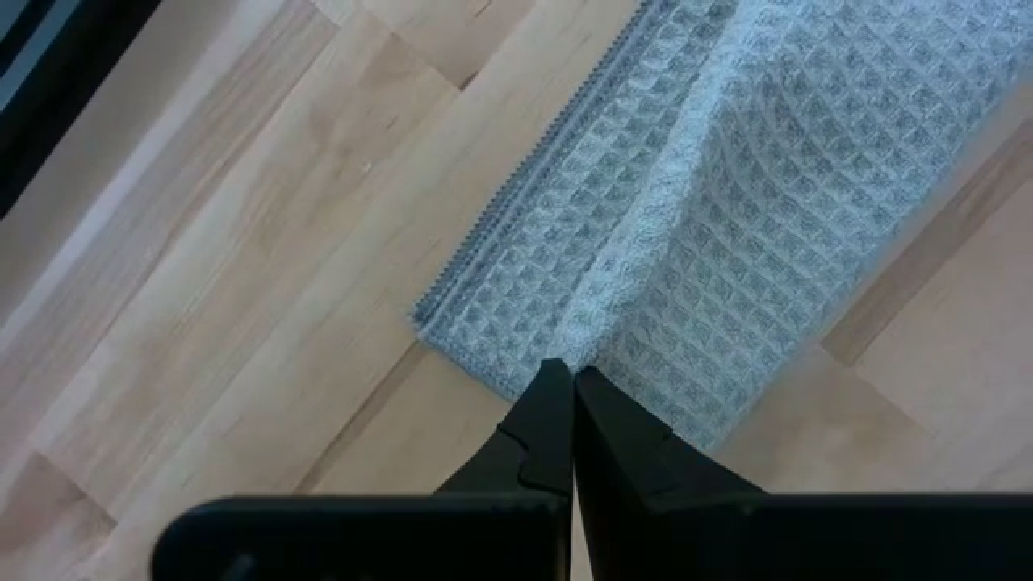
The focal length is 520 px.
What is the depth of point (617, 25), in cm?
15.7
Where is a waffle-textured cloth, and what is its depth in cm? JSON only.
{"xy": [765, 123], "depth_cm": 13.7}
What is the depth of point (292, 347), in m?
0.171
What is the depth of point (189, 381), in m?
0.175
